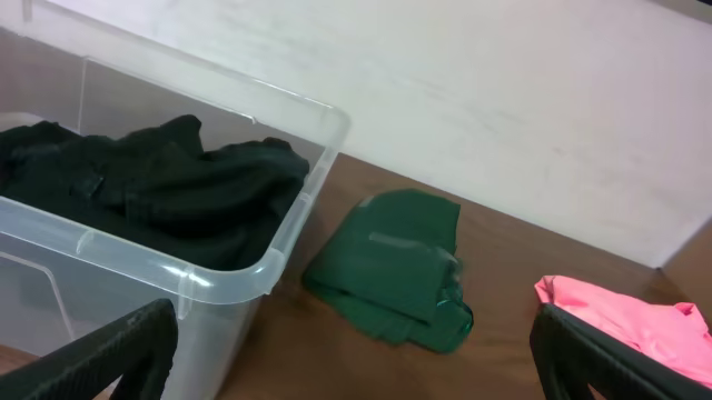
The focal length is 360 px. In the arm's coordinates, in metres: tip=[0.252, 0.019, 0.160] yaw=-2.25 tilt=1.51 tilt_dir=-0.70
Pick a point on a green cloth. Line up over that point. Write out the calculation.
Green cloth: at (396, 267)
Going straight down, the gripper lands: below the picture
Gap right in the picture ~ 0.078 m
Gap up in the picture ~ 0.204 m
Picture right, in the arm's axes = (cos(yaw), sin(yaw)) = (cos(-2.25), sin(-2.25)) = (-0.628, -0.778)
Picture up, in the arm's axes = (-sin(yaw), cos(yaw)) = (0.778, -0.628)
Move = gap right * picture right + gap up * picture up = 0.078 * (-0.628, -0.778) + 0.204 * (0.778, -0.628) = (0.110, -0.189) m
Target = tip + move = (0.252, 0.019) + (0.110, -0.189) = (0.362, -0.170) m
Length of the move = sqrt(0.110**2 + (-0.189)**2) = 0.219 m
Lined up before the move (within 0.02 m)? 0.219 >= 0.02, so no
